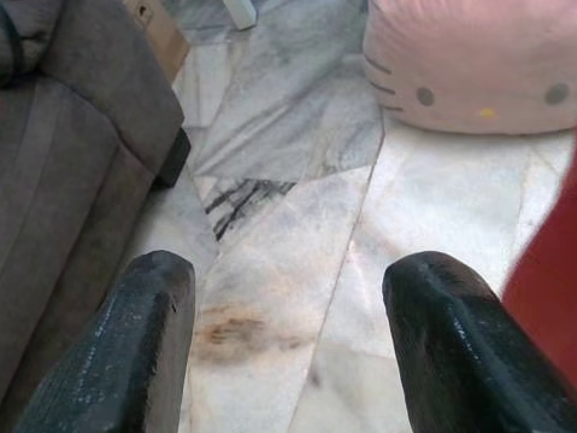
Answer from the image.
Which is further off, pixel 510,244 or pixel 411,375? pixel 510,244
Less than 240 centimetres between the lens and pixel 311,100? yes
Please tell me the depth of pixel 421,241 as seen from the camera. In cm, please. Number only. 83
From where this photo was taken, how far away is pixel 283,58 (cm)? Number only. 117
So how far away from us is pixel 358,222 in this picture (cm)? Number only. 89
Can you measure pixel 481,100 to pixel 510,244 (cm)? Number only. 23
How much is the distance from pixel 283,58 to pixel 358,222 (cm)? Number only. 50
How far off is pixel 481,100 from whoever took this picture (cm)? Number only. 80
